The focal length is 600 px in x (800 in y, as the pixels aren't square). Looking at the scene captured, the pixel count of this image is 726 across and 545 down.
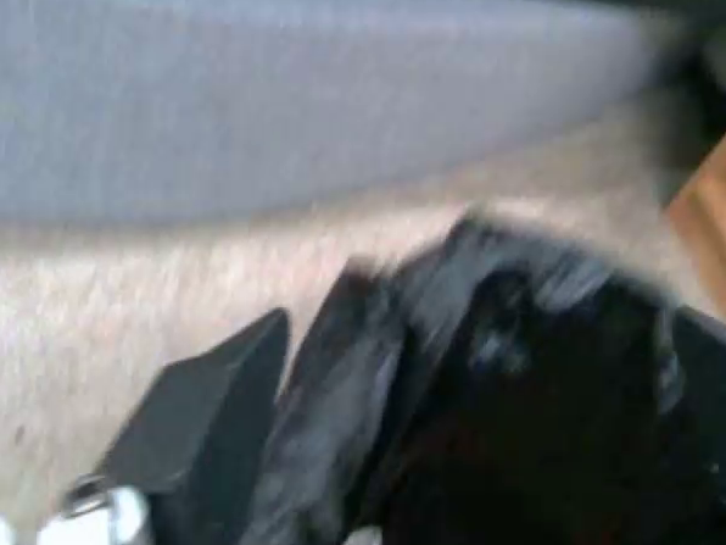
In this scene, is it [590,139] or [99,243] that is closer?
[99,243]

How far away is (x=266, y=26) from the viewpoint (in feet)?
1.41

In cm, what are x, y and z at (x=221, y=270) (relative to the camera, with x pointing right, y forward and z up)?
(-11.7, 51.9, 0.0)

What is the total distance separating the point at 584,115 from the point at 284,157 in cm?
47.8

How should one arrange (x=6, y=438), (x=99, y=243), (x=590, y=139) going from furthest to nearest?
(x=590, y=139)
(x=99, y=243)
(x=6, y=438)

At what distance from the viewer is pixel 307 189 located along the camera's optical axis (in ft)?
1.86

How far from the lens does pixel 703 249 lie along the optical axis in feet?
2.65

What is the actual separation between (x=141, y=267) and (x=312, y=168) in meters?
0.16

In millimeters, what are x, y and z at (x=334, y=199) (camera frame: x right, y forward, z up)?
(-26, 599, 53)

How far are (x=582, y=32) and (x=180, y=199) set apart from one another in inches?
16.92

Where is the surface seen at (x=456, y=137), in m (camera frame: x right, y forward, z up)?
(0.101, 0.643, 0.108)

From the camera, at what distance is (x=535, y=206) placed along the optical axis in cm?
73.2

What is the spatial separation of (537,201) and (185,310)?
1.470 feet

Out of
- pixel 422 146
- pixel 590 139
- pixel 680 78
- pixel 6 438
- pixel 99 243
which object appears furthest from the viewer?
pixel 680 78

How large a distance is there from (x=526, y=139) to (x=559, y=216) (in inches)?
3.30

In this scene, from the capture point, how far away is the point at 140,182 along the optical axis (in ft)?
1.56

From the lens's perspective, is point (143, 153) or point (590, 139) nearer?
point (143, 153)

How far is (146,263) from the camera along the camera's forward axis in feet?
1.62

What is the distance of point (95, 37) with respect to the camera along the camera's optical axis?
0.39 metres

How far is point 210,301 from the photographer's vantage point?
50.0cm

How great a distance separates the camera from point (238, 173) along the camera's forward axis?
0.51 metres

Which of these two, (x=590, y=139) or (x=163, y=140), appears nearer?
(x=163, y=140)

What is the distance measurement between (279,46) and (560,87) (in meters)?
0.39
